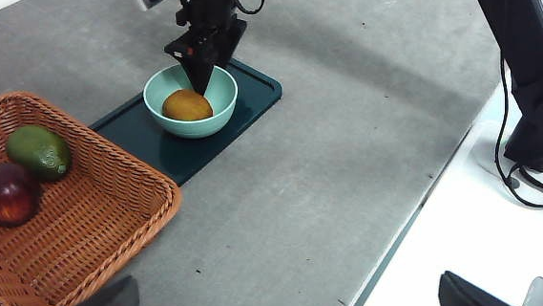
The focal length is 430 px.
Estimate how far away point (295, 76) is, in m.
0.687
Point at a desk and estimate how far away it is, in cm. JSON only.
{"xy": [341, 134], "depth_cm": 61.3}
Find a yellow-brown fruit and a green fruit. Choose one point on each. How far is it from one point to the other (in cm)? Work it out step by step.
Yellow-brown fruit: at (186, 105), depth ≈ 56.1 cm
Green fruit: at (40, 151), depth ≈ 49.1 cm
Offset in the image plane ≈ 16.1 cm
Depth offset = 56.1 − 49.1 = 7.0 cm
Straight-line distance = √(offset in the image plane² + depth offset²) = √(16.1² + 7.0²) = 17.6 cm
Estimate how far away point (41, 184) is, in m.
0.521
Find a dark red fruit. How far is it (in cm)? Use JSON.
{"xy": [9, 195], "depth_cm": 45.2}
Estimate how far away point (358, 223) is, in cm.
52.1
